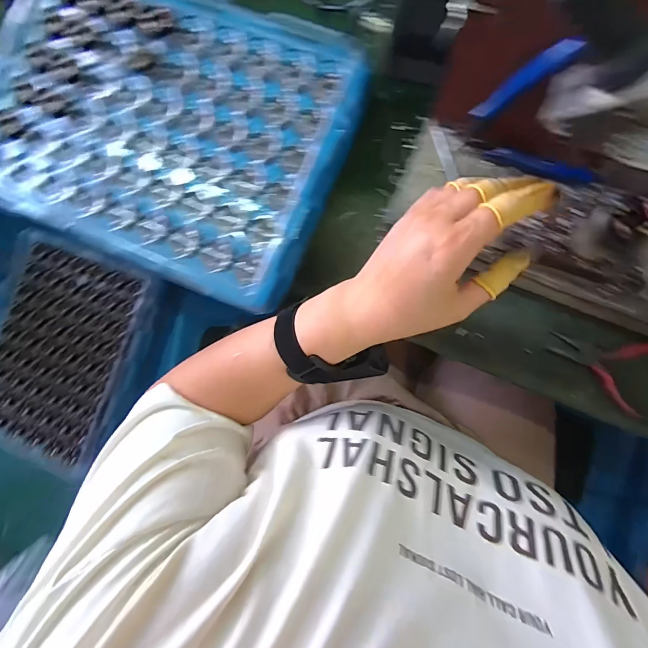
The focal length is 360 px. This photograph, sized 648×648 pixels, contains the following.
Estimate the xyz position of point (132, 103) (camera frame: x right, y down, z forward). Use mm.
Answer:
(-204, -237, 387)

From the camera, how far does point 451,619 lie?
0.660ft

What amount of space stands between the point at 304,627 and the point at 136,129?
0.441 m

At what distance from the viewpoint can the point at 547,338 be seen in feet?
1.146

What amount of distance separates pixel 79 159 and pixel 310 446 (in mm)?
378

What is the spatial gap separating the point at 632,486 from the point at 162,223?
0.740 metres

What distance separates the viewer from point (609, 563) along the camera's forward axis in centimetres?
26.2

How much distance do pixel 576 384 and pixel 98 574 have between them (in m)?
0.393

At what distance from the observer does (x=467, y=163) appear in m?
0.322

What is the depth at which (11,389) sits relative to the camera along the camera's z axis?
65.9 centimetres

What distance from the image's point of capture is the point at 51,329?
65.4 centimetres

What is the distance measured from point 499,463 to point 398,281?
199 millimetres

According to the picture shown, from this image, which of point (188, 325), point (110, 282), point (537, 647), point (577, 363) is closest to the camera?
point (537, 647)

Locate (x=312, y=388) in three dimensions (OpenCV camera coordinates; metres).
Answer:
(-0.016, 0.091, 0.525)

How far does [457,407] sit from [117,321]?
1.908 ft

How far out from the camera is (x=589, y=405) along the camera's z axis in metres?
0.344

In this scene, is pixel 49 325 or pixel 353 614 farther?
pixel 49 325

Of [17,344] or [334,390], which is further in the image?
[17,344]

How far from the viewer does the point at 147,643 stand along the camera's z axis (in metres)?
0.159

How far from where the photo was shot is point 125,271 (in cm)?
62.2

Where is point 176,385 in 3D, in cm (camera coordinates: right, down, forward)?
(-12.4, 5.1, 31.1)

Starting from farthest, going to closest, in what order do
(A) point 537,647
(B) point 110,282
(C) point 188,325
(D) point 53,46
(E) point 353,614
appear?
(C) point 188,325
(B) point 110,282
(D) point 53,46
(A) point 537,647
(E) point 353,614
